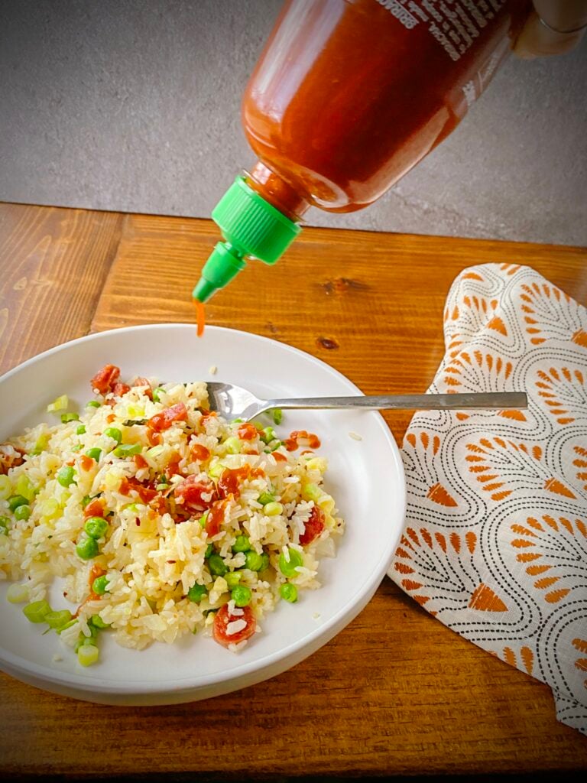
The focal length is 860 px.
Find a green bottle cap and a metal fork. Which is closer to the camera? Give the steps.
Green bottle cap: pixel (243, 237), depth: about 35.4 cm
Metal fork: pixel (254, 405), depth: about 46.0 cm
Comparison: 35.4 < 46.0
Closer: green bottle cap
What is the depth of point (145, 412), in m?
0.427
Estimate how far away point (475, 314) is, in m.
0.572
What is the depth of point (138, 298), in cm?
56.0
